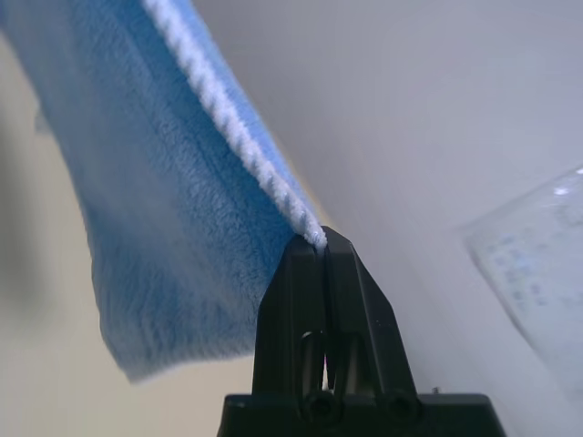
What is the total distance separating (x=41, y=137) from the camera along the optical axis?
0.366 metres

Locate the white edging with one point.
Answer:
(227, 117)
